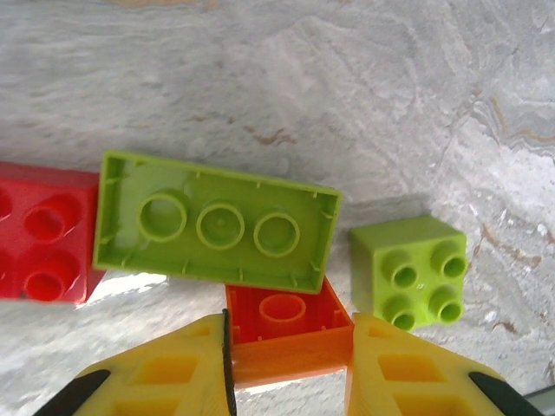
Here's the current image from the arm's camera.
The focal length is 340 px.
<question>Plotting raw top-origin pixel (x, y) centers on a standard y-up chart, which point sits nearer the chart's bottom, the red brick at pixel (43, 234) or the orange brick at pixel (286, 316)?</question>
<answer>the red brick</answer>
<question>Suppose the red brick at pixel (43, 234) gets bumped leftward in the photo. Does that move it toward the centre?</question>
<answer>no</answer>
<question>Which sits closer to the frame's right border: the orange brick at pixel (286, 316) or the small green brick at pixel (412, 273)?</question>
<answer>the small green brick</answer>
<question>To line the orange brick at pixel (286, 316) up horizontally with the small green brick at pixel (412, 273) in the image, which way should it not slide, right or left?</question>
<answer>left</answer>
